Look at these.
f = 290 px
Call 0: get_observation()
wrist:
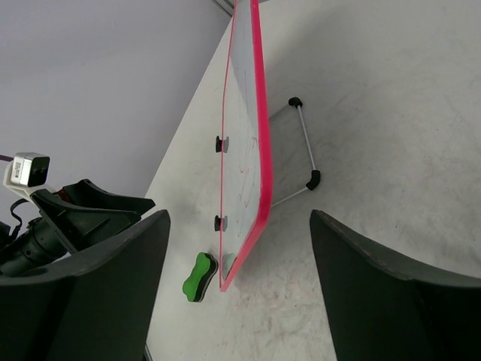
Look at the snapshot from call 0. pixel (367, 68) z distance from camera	364 mm
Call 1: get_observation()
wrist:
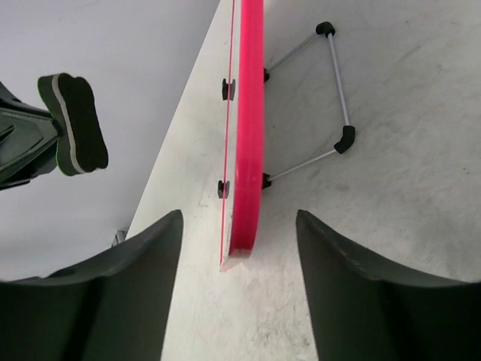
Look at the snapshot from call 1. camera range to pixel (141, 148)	686 mm
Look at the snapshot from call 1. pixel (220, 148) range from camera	439 mm
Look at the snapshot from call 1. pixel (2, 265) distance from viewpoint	646 mm
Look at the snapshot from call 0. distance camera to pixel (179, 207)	597 mm
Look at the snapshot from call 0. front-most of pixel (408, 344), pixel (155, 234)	Pixel (408, 344)
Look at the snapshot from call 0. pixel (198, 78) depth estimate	787 mm
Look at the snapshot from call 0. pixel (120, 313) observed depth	91 mm
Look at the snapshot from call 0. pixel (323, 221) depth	131 mm
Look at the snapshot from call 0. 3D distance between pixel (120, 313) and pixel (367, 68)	384 mm
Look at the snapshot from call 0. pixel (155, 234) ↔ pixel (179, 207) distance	481 mm
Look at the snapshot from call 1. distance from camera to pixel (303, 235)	136 mm
